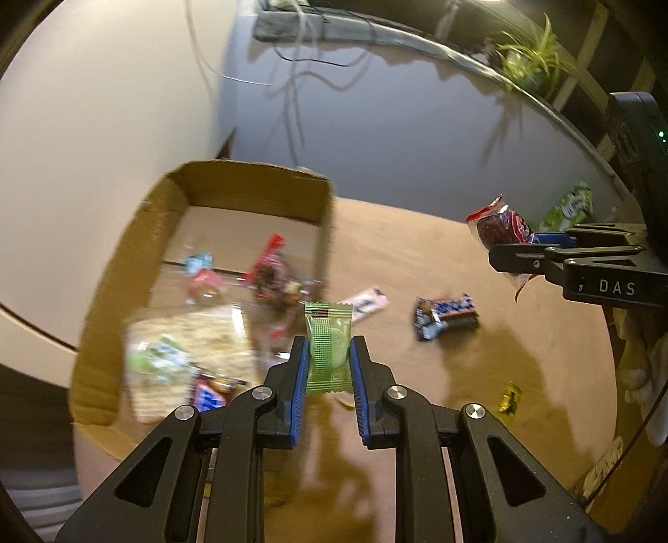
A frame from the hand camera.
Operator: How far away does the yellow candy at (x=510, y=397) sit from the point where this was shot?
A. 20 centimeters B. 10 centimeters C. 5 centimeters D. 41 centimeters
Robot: A
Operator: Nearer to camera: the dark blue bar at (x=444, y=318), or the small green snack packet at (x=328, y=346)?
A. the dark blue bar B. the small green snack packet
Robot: B
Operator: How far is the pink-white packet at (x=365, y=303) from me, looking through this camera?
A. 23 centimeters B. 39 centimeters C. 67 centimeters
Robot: A
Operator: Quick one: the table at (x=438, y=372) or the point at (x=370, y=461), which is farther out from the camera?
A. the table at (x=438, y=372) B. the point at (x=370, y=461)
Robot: A
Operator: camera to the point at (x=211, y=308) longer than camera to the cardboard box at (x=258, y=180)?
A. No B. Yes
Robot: A
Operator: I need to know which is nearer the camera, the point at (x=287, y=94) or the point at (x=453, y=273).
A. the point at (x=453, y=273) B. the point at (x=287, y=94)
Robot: A
